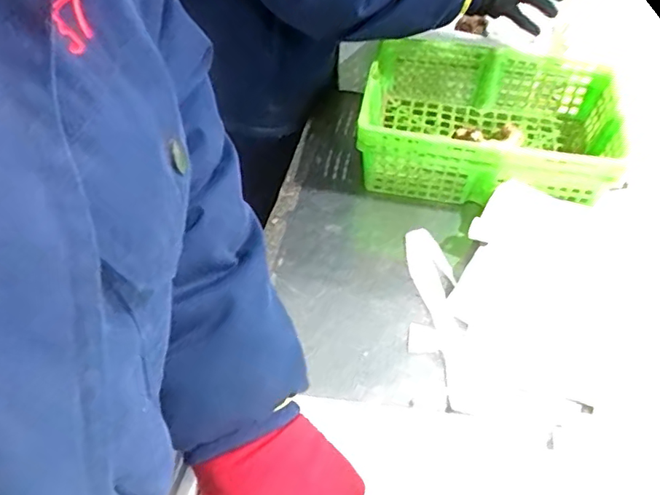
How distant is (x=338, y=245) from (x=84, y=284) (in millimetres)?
547

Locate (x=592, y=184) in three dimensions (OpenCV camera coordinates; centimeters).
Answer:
(31.2, -7.5, 65.9)

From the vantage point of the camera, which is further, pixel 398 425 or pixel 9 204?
pixel 398 425

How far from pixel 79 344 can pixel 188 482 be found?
0.288 m

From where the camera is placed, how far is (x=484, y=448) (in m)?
0.530

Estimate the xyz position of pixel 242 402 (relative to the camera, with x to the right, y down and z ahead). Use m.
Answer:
(-0.053, 0.094, 0.336)

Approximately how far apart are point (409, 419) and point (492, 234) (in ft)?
0.800

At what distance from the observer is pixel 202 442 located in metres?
0.337

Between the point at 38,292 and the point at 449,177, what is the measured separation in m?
0.616

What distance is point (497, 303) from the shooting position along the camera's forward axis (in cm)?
62.9

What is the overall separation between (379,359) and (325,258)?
14.3 centimetres

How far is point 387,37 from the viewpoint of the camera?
76.5cm

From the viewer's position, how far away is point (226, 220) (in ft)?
1.195

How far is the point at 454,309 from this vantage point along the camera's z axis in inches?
24.48

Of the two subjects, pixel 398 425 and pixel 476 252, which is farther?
pixel 476 252

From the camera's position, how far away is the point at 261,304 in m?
0.344

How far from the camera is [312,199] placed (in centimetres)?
73.7

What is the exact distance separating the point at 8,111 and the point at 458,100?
0.791m

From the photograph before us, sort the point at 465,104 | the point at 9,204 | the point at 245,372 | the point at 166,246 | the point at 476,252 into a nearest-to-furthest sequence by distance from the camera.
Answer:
the point at 9,204 → the point at 166,246 → the point at 245,372 → the point at 476,252 → the point at 465,104

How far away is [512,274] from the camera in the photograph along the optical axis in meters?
0.649

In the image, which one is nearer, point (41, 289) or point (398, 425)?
point (41, 289)

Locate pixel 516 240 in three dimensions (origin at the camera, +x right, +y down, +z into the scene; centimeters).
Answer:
(22.3, -0.8, 66.1)

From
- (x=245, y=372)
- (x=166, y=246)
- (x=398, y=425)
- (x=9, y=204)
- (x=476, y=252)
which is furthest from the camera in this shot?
(x=476, y=252)
